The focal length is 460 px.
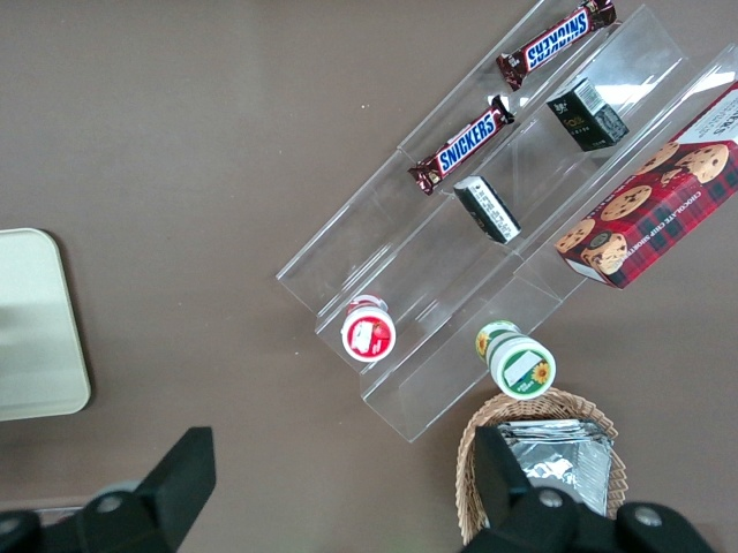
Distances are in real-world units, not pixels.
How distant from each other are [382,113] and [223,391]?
42.9cm

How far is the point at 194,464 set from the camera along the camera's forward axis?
0.12 m

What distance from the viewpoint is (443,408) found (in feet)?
1.75

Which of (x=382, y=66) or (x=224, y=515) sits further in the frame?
(x=224, y=515)

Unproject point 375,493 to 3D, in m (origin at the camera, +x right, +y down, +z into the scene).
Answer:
(-0.001, 0.317, 0.659)

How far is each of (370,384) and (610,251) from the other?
13.42 inches

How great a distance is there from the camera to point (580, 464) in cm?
57.7

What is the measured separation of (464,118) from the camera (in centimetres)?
57.8

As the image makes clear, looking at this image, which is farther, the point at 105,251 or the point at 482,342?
the point at 105,251

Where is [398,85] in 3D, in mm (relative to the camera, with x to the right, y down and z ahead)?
(28, -235, 574)

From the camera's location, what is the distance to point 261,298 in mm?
613

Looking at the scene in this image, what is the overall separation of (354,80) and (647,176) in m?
0.35

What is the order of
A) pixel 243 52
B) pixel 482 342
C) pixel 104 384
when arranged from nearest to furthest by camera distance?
pixel 482 342
pixel 243 52
pixel 104 384

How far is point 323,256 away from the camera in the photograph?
60.3 cm

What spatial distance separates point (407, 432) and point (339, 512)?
0.744 ft

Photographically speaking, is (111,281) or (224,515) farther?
(224,515)

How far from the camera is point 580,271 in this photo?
0.41m

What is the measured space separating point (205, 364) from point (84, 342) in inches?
6.29

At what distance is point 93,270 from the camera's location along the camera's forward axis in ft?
1.96

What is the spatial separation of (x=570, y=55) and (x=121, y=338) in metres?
0.67

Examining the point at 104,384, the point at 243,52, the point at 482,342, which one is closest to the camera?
the point at 482,342

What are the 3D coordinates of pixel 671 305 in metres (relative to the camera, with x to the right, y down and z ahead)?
(0.400, 0.045, 0.624)

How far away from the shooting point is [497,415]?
62.6 centimetres
